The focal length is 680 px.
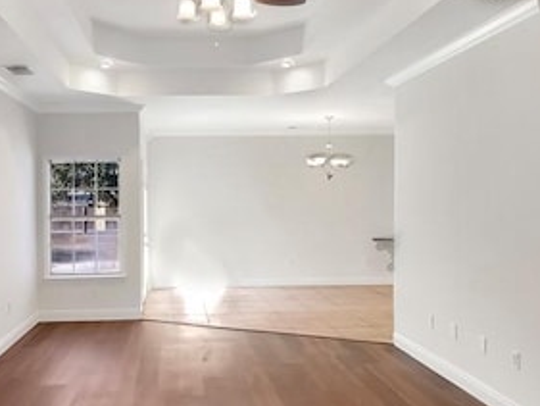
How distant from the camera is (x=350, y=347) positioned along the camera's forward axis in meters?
6.65

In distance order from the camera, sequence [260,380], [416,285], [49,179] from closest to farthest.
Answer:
1. [260,380]
2. [416,285]
3. [49,179]

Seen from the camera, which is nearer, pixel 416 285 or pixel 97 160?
pixel 416 285

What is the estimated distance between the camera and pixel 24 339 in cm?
682

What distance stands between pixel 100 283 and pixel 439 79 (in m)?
4.56

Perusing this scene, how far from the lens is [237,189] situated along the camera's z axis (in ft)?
39.1

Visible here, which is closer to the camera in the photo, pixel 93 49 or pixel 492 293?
pixel 492 293

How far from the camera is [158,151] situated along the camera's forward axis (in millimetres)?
11737

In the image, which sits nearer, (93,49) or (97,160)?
(93,49)

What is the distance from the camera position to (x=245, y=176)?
39.2 feet

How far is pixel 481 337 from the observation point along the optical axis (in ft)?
16.1

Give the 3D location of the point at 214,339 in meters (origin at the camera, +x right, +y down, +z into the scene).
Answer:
(-0.59, 1.43, 6.99)

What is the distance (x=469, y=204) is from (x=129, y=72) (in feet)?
12.4

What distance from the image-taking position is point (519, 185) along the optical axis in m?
4.40

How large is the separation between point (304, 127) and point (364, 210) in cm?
207

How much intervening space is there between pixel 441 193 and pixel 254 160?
6.50 meters

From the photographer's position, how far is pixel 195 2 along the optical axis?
164 inches

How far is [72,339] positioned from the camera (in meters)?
6.89

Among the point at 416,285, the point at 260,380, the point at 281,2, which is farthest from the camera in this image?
the point at 416,285

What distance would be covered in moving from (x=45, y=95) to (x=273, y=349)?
3.49 metres

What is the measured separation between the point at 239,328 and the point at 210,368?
2.06 m

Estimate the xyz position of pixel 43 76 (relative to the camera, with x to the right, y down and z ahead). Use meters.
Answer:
(-2.02, -1.11, 6.06)

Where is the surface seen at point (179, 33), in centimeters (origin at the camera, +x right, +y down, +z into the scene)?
(-89, -159, 673)
